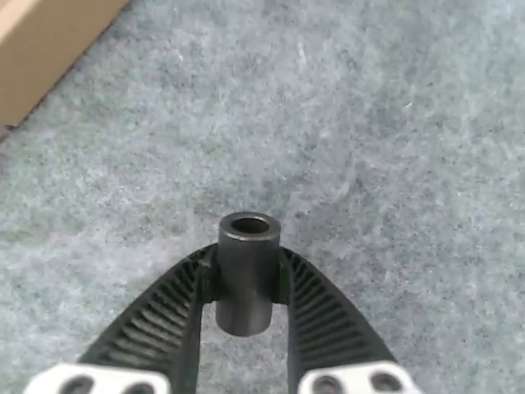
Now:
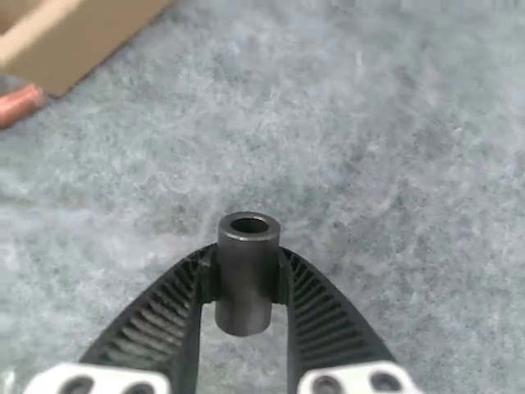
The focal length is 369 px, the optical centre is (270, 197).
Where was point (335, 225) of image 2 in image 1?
[297, 215]
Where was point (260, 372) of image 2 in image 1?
[245, 367]
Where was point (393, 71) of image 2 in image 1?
[336, 56]
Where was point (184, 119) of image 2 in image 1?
[138, 131]
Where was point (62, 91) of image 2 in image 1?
[19, 121]
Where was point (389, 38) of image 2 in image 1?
[328, 25]
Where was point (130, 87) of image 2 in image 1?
[81, 108]
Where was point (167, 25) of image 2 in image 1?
[110, 42]
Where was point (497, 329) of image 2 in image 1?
[476, 297]
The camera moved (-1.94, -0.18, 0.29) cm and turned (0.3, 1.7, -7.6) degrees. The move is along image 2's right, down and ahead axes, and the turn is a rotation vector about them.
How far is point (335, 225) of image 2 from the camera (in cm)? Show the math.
In image 1: (297, 215)
Lens distortion: small
Corrected for the turn = (297, 215) rotated by (-0.3, -1.7, 7.6) degrees = (283, 220)
Parallax in x = 283 − 335 = -52 px
Pixels from centre = 283 − 270 = 13 px
Depth = (focal length × move right − pixels from centre × move ahead) / parallax = (369 × (-1.94) − 13 × 0.29) / (-52) = (-715.86 − 3.77) / (-52) = -719.63 / (-52) = 13.8 cm
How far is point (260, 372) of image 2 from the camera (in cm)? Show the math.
In image 1: (245, 367)
Lens distortion: small
Corrected for the turn = (245, 367) rotated by (-0.3, -1.7, 7.6) degrees = (211, 364)
Parallax in x = 211 − 260 = -49 px
Pixels from centre = 211 − 270 = -59 px
Depth = (focal length × move right − pixels from centre × move ahead) / parallax = (369 × (-1.94) − (-59) × 0.29) / (-49) = (-715.86 − (-17.11)) / (-49) = -698.75 / (-49) = 14.3 cm
